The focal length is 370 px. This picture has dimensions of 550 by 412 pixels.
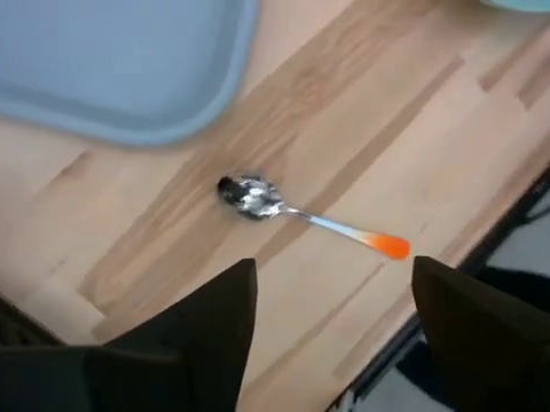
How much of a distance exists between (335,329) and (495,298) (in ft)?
0.824

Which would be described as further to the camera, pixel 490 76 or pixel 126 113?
pixel 490 76

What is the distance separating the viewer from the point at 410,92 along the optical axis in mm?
301

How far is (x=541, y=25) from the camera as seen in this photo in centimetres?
32.2

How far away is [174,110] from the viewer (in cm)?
26.2

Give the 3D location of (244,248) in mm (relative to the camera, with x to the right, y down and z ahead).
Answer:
(-23, 33, 287)

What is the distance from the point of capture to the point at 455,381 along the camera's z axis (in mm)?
80

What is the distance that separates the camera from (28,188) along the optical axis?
0.254m

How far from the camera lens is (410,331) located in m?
0.323

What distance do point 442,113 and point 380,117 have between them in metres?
0.059

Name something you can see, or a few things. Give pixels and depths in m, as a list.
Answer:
- spoon (308, 216): 0.294 m

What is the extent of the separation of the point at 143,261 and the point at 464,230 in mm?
273

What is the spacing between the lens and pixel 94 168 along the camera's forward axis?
0.853 ft

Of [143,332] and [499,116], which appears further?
[499,116]

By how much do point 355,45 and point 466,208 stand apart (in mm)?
174

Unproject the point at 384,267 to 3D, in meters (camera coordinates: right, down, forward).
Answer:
(0.095, 0.053, 0.313)

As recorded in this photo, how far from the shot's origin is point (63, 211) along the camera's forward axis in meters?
0.259

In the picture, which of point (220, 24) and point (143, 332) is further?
point (220, 24)
